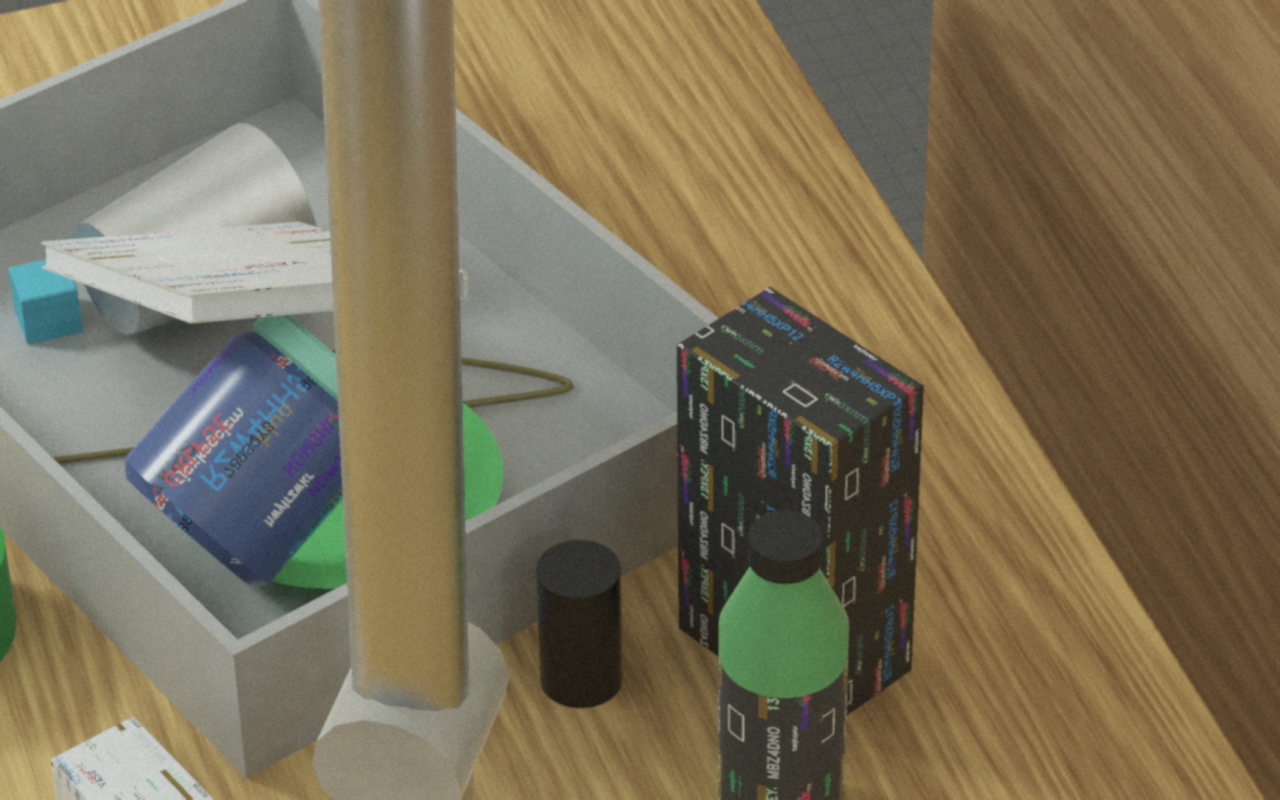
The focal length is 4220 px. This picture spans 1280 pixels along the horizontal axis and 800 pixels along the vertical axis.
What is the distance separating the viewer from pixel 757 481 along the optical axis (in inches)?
70.78

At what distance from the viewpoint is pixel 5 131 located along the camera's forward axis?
6.864 feet

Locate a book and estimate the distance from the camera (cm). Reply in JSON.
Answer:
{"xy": [209, 270], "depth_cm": 187.9}

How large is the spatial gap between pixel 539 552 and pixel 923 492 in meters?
0.200

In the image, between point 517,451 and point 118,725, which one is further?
point 517,451

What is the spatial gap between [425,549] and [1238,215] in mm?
673

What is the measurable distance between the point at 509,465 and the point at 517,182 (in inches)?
5.83

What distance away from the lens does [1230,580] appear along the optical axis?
2.253 meters

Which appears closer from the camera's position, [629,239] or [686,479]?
[686,479]

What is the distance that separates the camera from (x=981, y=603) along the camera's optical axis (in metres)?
1.916

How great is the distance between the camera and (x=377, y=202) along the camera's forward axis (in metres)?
1.486

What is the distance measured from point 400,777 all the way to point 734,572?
0.787 ft

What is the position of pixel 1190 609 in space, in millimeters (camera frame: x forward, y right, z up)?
(2320, 303, -115)

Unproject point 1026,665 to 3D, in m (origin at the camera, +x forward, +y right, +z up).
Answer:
(1.885, 0.173, -0.119)

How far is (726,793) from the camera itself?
179.1 cm

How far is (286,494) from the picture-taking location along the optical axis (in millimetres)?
1845

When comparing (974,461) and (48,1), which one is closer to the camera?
(974,461)

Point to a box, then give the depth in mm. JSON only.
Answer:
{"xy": [805, 454], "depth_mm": 1760}

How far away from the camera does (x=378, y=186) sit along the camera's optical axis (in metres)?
1.481
